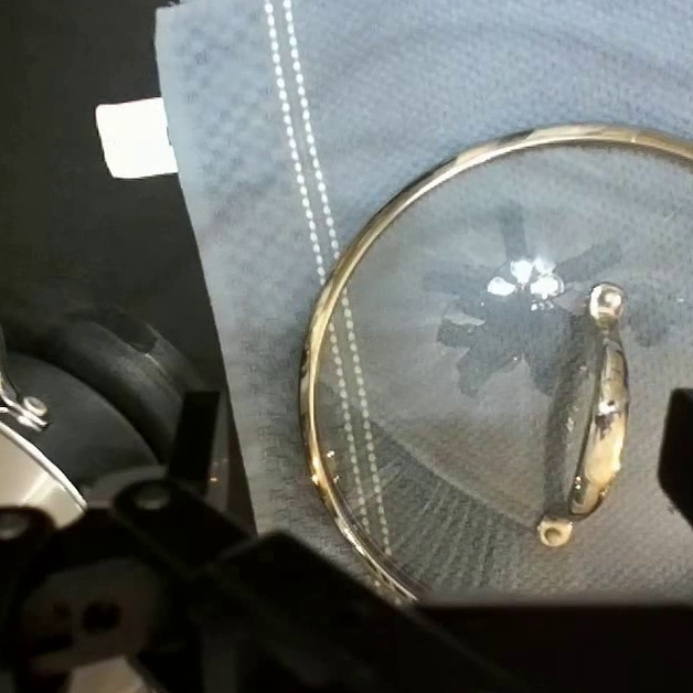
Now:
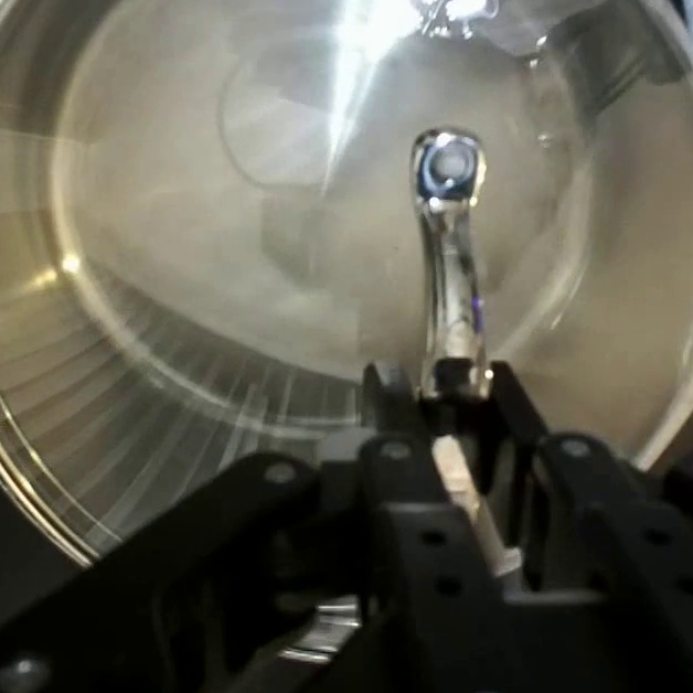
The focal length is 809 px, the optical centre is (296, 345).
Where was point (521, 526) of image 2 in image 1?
on the gripper
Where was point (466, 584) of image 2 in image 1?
on the gripper
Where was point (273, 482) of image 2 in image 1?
on the gripper
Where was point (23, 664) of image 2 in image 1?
on the gripper
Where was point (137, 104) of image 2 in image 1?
out of view
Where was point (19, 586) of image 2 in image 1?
out of view
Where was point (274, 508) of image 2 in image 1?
on the gripper
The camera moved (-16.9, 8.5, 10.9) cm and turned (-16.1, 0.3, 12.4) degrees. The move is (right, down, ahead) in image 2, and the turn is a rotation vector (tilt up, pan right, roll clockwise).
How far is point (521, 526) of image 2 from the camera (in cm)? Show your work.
In image 1: it moves with the camera, so can't triangulate
Depth by eye ≈ 13.9 cm
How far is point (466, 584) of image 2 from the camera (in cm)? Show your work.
In image 1: it moves with the camera, so can't triangulate
Depth by eye ≈ 9.0 cm
